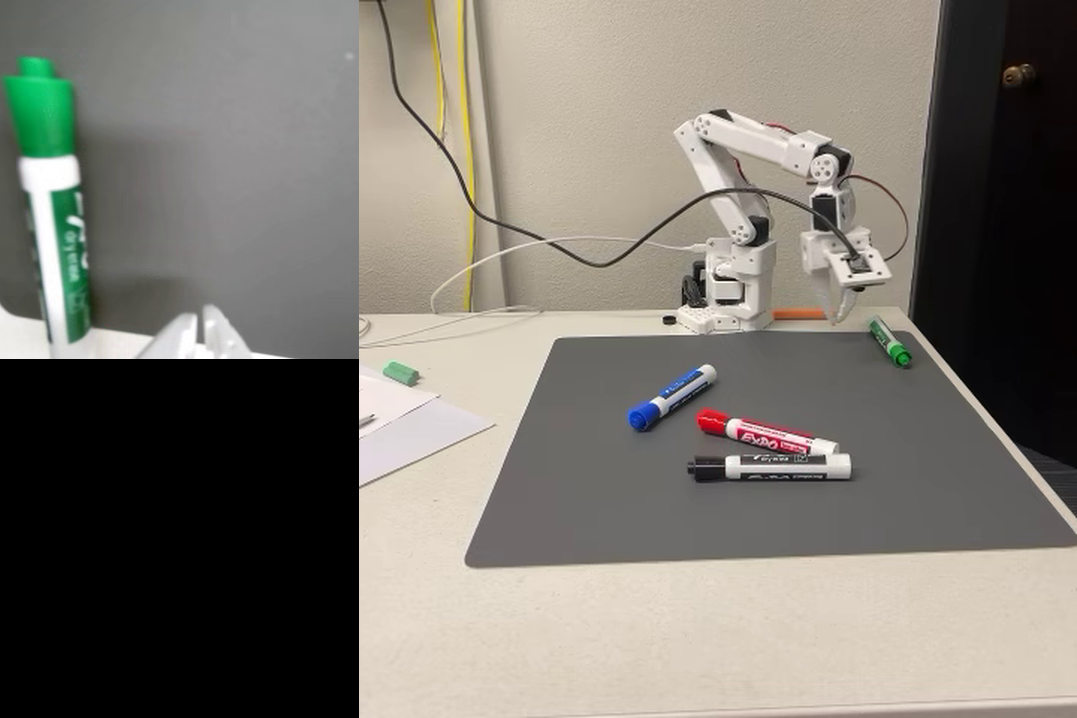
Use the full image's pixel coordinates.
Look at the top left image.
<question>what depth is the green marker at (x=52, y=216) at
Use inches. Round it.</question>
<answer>Its depth is about 3 in.</answer>
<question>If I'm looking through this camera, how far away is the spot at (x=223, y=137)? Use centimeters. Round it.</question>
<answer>Around 8 cm.</answer>
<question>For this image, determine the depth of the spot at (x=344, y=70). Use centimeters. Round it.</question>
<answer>The depth is 7 cm.</answer>
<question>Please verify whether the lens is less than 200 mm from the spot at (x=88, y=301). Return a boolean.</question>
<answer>True</answer>
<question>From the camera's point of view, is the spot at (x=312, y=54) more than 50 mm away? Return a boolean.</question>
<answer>True</answer>
